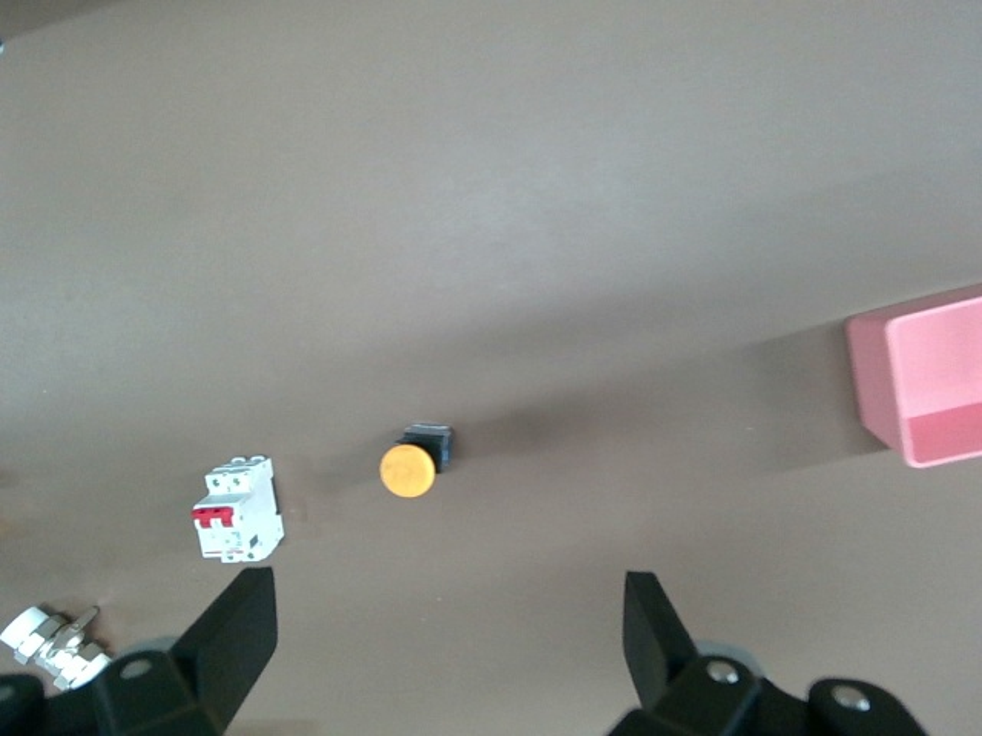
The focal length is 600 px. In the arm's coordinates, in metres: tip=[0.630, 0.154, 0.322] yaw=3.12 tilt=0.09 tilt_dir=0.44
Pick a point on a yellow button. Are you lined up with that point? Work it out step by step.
Yellow button: at (407, 471)
Going straight down, the gripper lands at: (509, 381)
Offset right in the image ≈ -0.070 m
Offset up in the image ≈ -0.053 m
Image right, in the arm's axes = (cos(yaw), sin(yaw)) = (cos(3.12), sin(3.12)) = (-1.000, 0.022)
Image up, in the arm's axes = (-sin(yaw), cos(yaw)) = (-0.022, -1.000)
Move = offset right · image right + offset up · image up = -0.070 · (-1.000, 0.022) + (-0.053) · (-0.022, -1.000) = (0.071, 0.051) m
New position = tip + move = (0.630, 0.154) + (0.071, 0.051) = (0.701, 0.205) m
Length of the move = √(0.071² + 0.051²) = 0.087 m
Lined up (within 0.02 m)? 0.087 ≥ 0.02, so no
